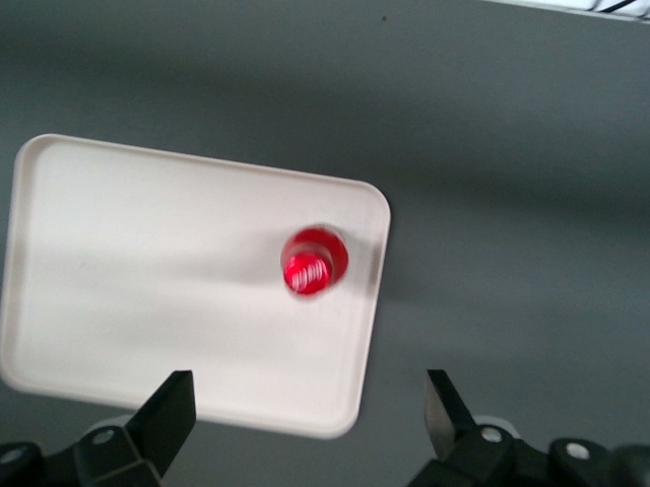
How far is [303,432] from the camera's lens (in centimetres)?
42.3

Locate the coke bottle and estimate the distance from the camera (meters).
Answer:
[314, 260], 0.255 meters

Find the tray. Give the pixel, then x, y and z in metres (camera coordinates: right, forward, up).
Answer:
[152,294], at (-0.186, 0.411, -0.053)

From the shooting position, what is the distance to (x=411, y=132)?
0.404 metres

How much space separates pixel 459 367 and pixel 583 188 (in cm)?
23.2

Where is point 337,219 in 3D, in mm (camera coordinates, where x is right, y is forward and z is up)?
(8, 407, 25)

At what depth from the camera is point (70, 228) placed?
1.327 ft

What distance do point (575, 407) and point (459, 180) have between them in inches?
11.07

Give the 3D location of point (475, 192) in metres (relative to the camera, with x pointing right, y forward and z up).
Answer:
(0.153, 0.408, 0.054)

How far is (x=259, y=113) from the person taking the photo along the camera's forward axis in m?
0.400

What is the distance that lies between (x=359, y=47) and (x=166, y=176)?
23.8 cm

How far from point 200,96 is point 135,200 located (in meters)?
0.126

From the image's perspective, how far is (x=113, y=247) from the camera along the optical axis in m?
0.406

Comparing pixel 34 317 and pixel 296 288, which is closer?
pixel 296 288

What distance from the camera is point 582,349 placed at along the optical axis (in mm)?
421

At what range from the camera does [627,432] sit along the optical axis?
427 millimetres

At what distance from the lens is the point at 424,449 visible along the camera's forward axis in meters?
0.427

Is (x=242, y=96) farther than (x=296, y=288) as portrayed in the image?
Yes

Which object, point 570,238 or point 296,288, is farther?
point 570,238
